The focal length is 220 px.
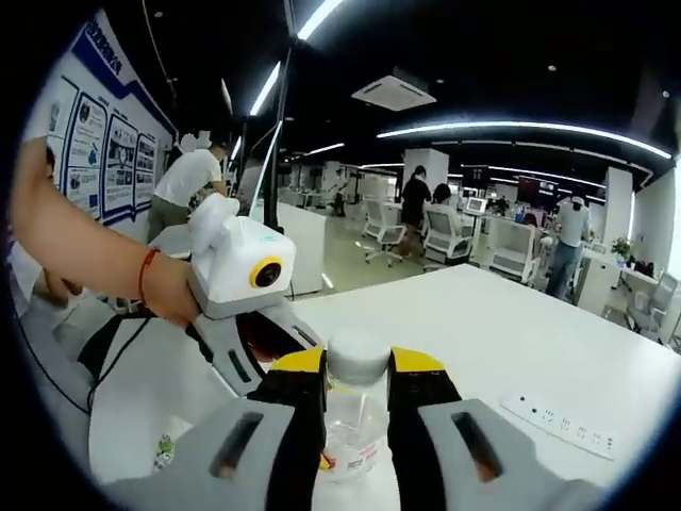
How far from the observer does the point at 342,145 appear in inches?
200.72

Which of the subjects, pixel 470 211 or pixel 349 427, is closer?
pixel 349 427

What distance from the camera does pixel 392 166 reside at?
17.802 ft

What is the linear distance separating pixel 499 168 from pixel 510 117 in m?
1.802

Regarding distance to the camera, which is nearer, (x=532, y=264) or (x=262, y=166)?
(x=262, y=166)

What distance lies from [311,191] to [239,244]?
17.637ft

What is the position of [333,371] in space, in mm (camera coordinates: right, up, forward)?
(-10, -62, 101)

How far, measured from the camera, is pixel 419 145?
5394 mm

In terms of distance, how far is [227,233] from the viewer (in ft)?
0.415

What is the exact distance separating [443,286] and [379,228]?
2.546 metres

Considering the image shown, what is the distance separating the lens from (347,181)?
207.20 inches

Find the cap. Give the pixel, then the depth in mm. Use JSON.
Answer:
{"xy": [356, 353], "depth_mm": 98}

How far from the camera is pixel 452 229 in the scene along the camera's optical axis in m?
2.479

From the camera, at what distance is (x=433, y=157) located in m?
5.097

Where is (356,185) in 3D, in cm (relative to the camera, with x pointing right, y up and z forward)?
(10.0, 148.7, 529.9)

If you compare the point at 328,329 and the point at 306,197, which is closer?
the point at 328,329

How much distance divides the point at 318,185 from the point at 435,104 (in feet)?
10.794

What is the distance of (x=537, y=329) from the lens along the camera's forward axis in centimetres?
38.2
